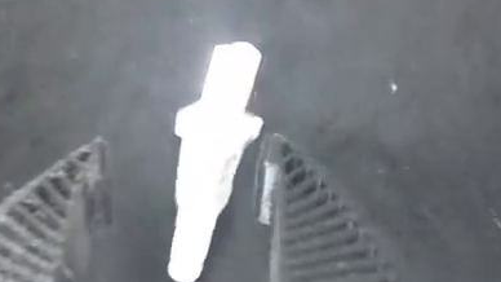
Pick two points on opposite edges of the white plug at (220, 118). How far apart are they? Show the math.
True size ≈ 4.6 cm
Edges: (174, 227), (251, 45)
Apparent size = √((251 − 174)² + (227 − 45)²) = 198 px
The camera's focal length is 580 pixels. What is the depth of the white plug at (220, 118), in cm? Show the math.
Depth = focal length × true size / apparent size = 580 × 4.6 / 198 = 13.5 cm
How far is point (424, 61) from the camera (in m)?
0.131
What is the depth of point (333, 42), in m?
0.134
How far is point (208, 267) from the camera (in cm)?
13.9
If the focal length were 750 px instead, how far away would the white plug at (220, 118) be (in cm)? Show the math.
Depth = focal length × true size / apparent size = 750 × 4.6 / 198 = 17.4 cm
